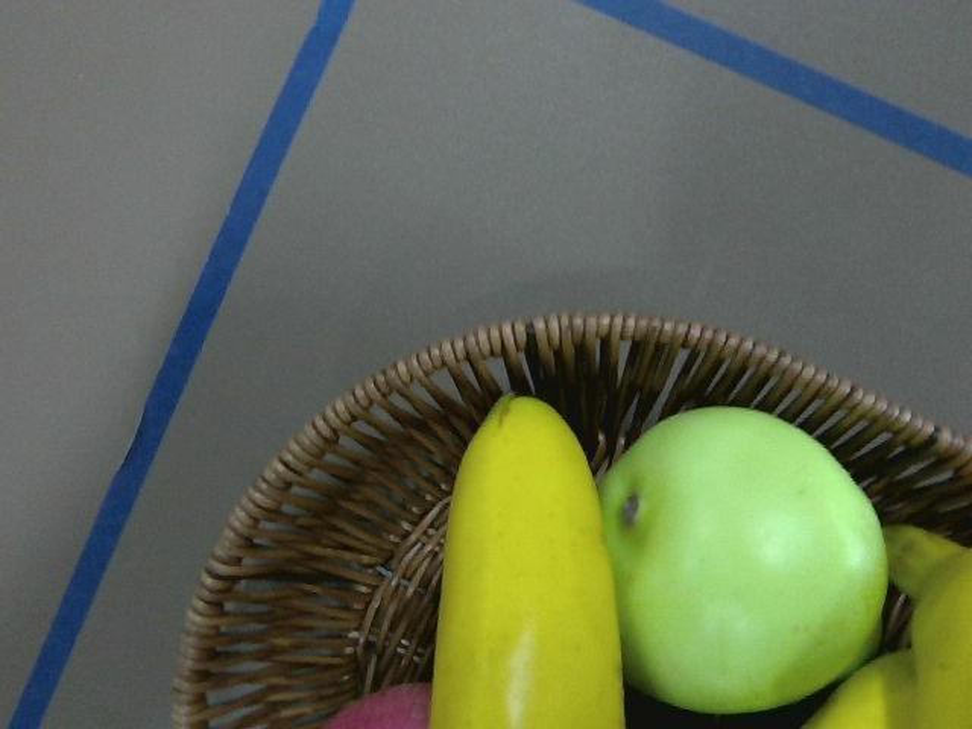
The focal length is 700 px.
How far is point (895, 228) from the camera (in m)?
0.217
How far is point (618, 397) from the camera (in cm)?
19.4
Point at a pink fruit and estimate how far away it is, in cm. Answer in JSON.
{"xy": [400, 706], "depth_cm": 16.6}
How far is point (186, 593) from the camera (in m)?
0.240
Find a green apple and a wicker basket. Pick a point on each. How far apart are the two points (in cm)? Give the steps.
Green apple: pixel (744, 535), depth ~ 15.1 cm
Wicker basket: pixel (312, 615), depth ~ 21.0 cm
Gap across the image ~ 11.5 cm
Depth gap = 21.0 - 15.1 = 5.9 cm
Straight-line distance = sqrt(gap across the image**2 + depth gap**2) = sqrt(11.5**2 + 5.9**2) = 12.9 cm
